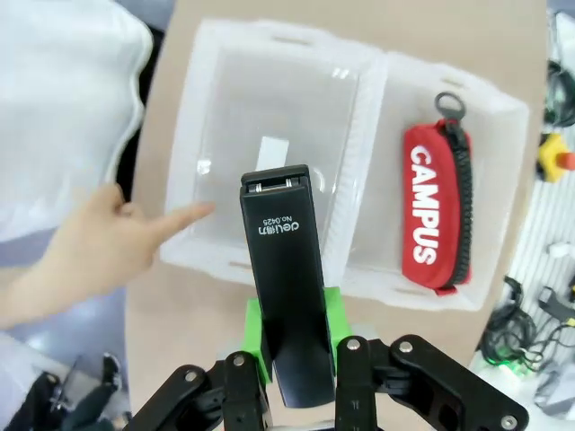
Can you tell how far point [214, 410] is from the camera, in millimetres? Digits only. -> 96
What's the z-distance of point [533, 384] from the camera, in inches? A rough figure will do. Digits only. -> 22
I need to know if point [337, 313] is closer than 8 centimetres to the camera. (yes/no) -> No
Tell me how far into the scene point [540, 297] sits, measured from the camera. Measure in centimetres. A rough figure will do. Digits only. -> 59
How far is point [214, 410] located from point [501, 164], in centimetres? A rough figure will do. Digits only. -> 45
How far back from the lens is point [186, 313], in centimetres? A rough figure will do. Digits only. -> 47
